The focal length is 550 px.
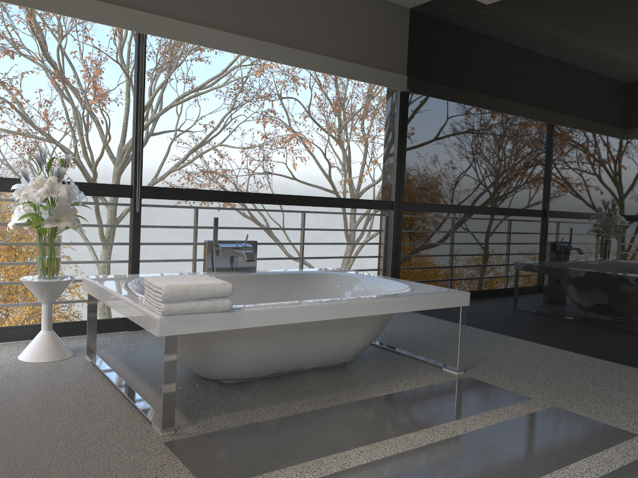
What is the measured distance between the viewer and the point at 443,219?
5.10 m

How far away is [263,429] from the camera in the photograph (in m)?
2.42

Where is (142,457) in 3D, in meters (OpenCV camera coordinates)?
(-0.67, 0.85, 2.10)

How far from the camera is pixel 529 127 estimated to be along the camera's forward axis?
4391 mm

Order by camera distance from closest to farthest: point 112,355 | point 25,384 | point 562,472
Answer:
point 562,472 → point 25,384 → point 112,355

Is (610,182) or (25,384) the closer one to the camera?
(25,384)

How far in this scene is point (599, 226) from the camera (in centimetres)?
393

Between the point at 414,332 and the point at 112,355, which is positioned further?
the point at 414,332

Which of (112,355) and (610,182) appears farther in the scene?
(610,182)

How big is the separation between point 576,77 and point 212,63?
376 cm

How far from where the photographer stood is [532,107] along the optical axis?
437 centimetres

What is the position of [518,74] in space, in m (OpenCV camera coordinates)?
(1.62, -1.29, 4.47)

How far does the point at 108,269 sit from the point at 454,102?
13.6 m

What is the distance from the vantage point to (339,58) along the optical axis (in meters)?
5.02

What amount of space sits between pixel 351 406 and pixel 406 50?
3.91m

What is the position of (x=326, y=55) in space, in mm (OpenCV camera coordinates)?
(64, -1591, 4941)

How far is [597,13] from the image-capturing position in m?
3.95

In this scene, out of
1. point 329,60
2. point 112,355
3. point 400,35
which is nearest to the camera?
point 112,355

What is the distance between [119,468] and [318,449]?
0.76 metres

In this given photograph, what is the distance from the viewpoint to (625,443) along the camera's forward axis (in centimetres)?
244

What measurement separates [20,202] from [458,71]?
3709 mm

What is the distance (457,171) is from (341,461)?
11.1ft

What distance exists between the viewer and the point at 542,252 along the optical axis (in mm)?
4284
